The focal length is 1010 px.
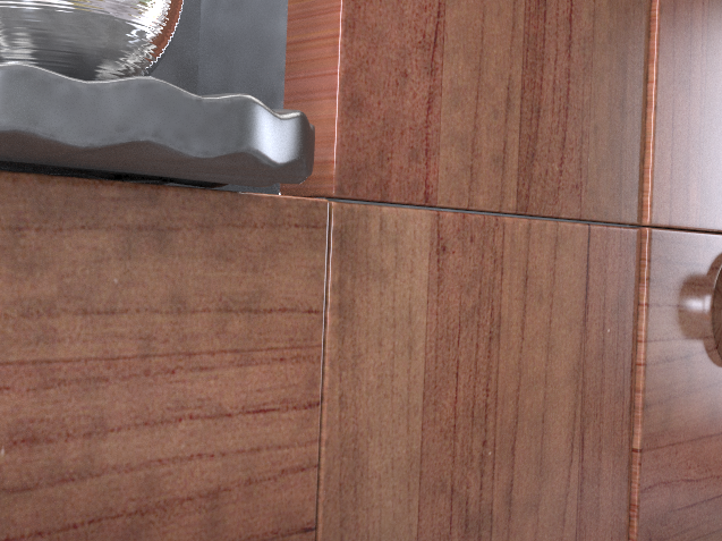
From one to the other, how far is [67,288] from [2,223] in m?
0.04

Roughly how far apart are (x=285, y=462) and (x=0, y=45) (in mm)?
243

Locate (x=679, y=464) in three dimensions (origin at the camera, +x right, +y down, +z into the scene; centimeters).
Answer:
(24, 15, 78)

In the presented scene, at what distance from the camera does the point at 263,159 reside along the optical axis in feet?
1.08

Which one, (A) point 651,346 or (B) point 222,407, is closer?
(B) point 222,407

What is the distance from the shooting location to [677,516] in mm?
779

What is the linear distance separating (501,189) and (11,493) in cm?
34

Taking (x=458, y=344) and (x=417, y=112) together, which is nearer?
(x=417, y=112)

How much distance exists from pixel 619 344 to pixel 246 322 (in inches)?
13.5

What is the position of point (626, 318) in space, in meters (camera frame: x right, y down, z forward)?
(0.19, 0.03, 0.72)

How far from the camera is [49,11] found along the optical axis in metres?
0.33

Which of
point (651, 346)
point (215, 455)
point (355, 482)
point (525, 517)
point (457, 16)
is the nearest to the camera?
point (215, 455)

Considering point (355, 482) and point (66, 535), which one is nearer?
point (66, 535)

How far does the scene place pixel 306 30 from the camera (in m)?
0.52

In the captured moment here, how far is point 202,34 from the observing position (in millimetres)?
577

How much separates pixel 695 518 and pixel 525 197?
0.34 m

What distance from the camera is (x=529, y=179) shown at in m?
0.62

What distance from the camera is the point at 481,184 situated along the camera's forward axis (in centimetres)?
59

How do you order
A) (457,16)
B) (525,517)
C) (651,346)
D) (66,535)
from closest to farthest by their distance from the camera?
(66,535) → (457,16) → (525,517) → (651,346)

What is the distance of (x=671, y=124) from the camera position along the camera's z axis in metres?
0.75

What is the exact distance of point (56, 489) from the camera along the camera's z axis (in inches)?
15.5

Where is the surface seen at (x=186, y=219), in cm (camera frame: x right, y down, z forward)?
(-8, -2, 43)

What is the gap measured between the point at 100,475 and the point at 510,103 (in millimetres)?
334
